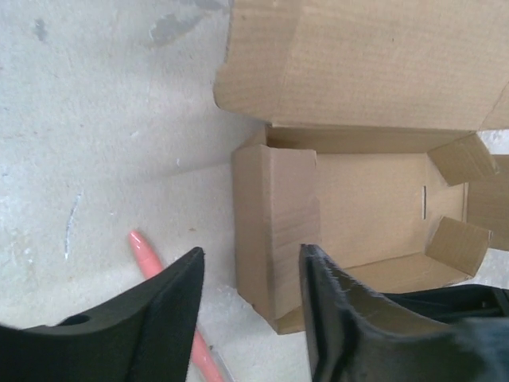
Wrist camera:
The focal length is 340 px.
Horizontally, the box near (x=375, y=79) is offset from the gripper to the right.
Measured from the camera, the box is 7 inches away.
